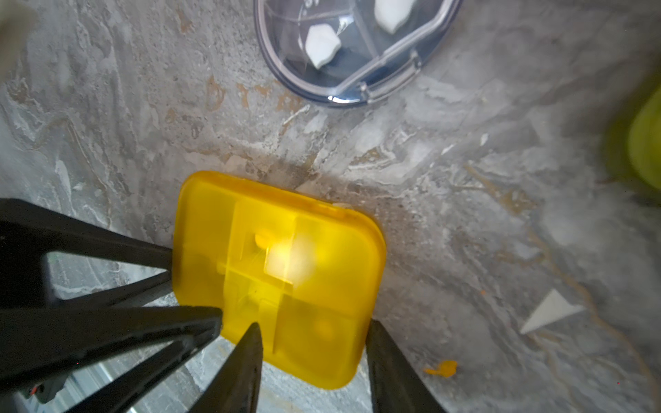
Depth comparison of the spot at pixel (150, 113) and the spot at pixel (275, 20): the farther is the spot at pixel (150, 113).
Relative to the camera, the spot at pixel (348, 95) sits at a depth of 84 mm.
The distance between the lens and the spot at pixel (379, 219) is 100 mm.
